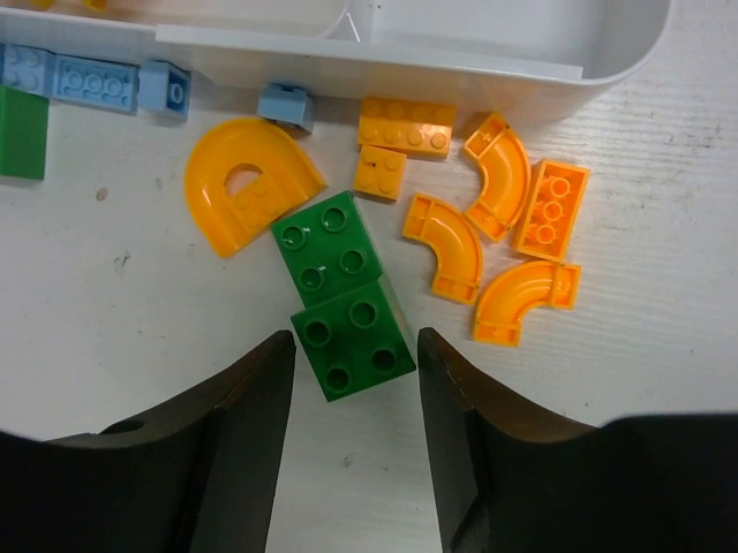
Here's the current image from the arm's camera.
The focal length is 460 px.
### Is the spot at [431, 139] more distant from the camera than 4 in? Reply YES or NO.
YES

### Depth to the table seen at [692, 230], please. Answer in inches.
6 in

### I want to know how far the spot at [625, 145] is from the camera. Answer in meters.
0.16 m

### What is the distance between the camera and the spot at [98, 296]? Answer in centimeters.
18 cm

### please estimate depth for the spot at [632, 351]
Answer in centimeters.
17 cm

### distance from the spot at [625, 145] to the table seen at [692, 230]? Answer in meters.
0.04 m

